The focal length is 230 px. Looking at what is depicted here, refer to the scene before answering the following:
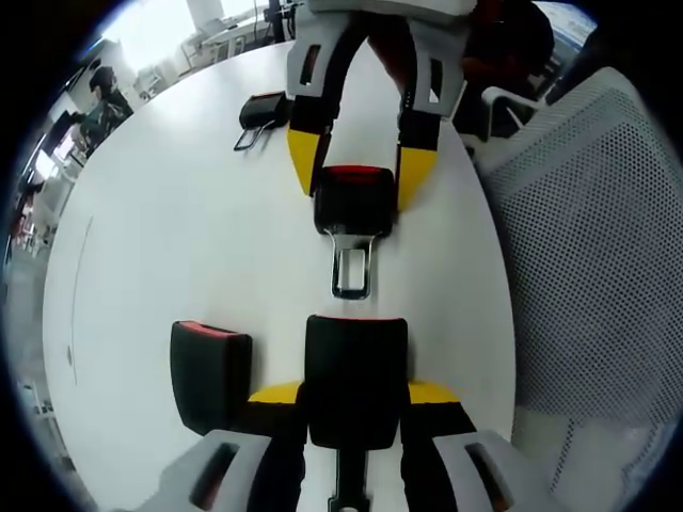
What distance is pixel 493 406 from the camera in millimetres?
116

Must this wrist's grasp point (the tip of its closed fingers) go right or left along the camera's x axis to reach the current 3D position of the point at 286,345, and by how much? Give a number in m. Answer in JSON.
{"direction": "left", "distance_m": 0.044}

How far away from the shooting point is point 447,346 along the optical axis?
0.425ft

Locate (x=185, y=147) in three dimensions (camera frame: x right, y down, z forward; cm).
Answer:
(-20.1, -15.0, 18.6)

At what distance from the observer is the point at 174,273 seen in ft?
0.472

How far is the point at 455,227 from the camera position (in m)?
0.151

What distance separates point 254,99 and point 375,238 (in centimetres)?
19.3

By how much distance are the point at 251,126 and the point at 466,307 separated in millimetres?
246

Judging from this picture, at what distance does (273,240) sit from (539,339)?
0.217 metres

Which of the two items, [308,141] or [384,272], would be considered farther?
[384,272]

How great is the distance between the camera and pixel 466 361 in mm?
126

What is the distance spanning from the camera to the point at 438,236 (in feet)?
0.489

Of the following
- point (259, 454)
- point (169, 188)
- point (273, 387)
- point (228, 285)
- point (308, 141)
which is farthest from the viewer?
point (169, 188)

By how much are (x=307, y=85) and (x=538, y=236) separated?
0.191 meters

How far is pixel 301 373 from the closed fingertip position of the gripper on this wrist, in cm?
3.6

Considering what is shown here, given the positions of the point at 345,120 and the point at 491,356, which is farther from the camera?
the point at 345,120

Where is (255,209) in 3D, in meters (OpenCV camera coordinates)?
(-0.073, -0.048, 0.157)

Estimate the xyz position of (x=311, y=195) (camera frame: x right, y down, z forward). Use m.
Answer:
(-0.029, -0.054, 0.152)

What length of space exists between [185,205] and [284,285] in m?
0.133

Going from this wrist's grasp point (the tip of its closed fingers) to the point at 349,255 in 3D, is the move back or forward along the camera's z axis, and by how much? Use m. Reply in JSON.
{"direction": "forward", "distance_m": 0.030}

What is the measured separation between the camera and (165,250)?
15.0 cm

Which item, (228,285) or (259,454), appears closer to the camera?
(259,454)

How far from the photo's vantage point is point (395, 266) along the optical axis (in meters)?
0.144

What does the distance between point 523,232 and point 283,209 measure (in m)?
0.190

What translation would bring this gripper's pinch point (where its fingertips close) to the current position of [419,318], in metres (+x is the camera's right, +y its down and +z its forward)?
(0.039, -0.030, 0.019)

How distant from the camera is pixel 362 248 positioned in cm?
13.8

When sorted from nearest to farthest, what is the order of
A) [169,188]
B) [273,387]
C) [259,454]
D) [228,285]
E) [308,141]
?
[259,454], [273,387], [308,141], [228,285], [169,188]
